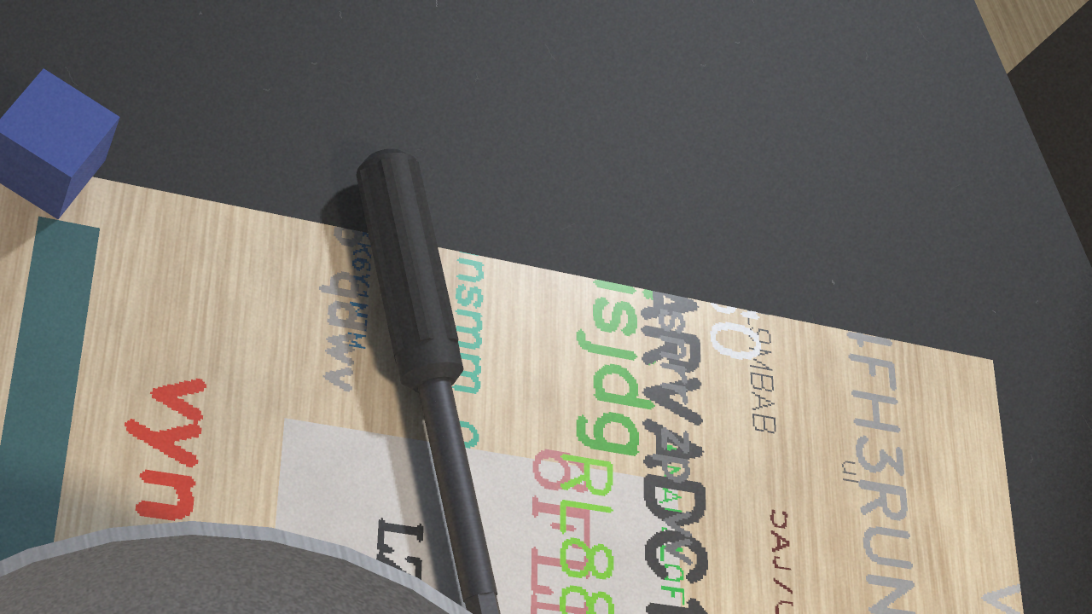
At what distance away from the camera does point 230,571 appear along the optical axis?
38.1 centimetres

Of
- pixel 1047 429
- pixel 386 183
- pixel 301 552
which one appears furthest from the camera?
pixel 1047 429

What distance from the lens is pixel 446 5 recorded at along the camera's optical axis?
54.7 centimetres

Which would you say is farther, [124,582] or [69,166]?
[69,166]

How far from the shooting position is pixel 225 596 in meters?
0.387

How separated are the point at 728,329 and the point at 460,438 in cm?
10.8

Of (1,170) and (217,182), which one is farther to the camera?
(217,182)

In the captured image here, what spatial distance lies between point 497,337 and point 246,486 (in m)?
0.089

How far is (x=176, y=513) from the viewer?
1.451ft

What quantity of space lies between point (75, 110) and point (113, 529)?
14.1 centimetres

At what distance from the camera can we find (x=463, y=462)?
464 mm

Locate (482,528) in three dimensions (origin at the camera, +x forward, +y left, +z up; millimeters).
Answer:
(459, 17, -58)

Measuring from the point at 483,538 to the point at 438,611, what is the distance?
0.078 metres

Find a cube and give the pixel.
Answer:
(53,142)

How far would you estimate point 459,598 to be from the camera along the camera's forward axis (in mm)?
462

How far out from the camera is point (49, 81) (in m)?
0.455

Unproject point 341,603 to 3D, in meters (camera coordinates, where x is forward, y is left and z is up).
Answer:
(0.389, 0.046, -0.066)

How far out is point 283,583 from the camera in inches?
15.16
